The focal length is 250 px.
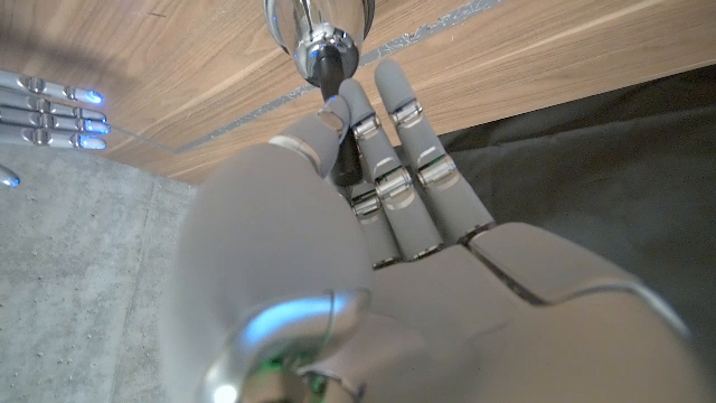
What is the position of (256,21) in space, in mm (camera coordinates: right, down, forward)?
(-124, -221, 322)

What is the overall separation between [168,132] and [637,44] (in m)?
0.855

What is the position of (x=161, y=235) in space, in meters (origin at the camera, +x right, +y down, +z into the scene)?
(-0.627, 0.083, 0.818)

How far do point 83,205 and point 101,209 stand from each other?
36 mm

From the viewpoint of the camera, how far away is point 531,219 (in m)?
0.438

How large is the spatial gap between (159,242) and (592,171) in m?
1.112

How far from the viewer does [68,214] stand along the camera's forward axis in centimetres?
64.6

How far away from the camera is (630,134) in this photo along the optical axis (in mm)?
405

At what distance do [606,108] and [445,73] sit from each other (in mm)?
304

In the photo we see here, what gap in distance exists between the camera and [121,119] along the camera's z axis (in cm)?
52.6

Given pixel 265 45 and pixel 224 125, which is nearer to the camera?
pixel 265 45

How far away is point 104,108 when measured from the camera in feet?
1.618

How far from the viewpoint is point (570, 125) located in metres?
0.458

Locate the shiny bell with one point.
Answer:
[319,28]

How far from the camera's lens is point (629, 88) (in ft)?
1.414

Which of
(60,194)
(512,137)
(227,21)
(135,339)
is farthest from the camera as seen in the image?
(135,339)

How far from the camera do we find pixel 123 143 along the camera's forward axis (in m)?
0.632

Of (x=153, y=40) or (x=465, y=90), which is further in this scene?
(x=465, y=90)
